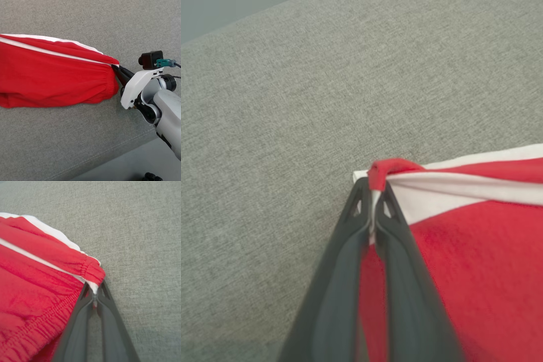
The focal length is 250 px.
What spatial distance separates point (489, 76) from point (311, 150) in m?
0.122

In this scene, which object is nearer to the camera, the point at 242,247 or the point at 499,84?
the point at 242,247

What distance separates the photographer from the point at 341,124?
14.1 cm

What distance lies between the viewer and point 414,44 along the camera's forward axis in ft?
0.533

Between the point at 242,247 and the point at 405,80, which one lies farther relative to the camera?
the point at 405,80

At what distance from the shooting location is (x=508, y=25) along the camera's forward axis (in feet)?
0.553

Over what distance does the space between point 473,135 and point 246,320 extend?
150mm

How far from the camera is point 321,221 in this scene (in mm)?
125

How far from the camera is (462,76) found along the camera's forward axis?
153 mm

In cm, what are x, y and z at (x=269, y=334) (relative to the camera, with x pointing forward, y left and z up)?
(11.0, 4.2, -6.9)

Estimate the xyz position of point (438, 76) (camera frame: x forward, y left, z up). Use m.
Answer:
(0.153, -0.049, 0.067)

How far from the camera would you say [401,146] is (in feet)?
0.449

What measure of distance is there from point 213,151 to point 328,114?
6.9cm

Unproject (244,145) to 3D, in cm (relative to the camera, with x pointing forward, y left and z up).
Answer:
(13.8, 6.7, 2.0)

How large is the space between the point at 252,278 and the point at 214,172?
0.060 metres

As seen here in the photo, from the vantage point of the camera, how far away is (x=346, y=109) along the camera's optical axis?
145 millimetres

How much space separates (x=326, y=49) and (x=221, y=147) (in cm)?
9.3

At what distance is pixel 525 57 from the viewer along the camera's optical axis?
0.519 ft

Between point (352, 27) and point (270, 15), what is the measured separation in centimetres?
6.4

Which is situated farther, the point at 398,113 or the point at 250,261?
the point at 398,113

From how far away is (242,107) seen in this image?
146mm
